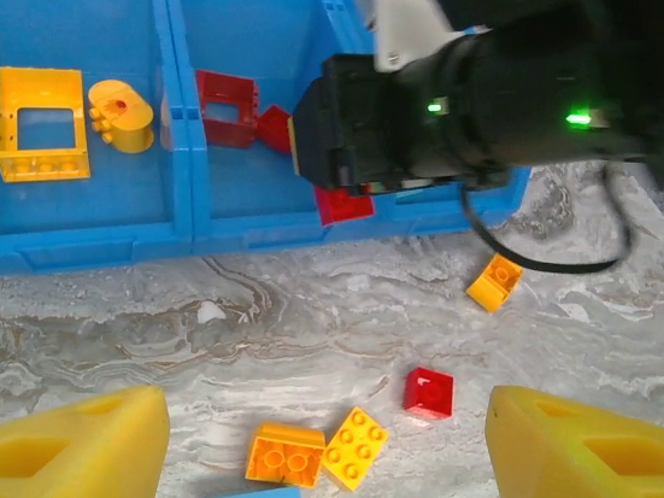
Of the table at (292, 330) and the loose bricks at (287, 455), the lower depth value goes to the loose bricks.
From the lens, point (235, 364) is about 360 mm away.
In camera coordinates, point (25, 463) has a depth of 71 mm.
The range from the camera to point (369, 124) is 223 mm.
